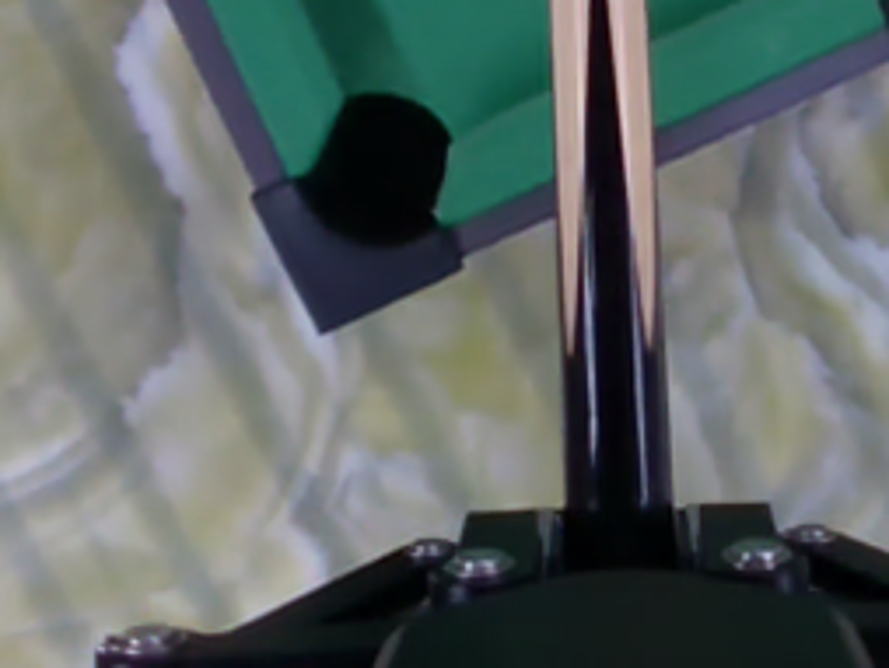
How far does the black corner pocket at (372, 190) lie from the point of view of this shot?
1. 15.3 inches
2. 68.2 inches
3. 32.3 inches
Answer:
1.
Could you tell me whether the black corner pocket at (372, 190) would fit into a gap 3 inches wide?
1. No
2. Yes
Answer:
2.
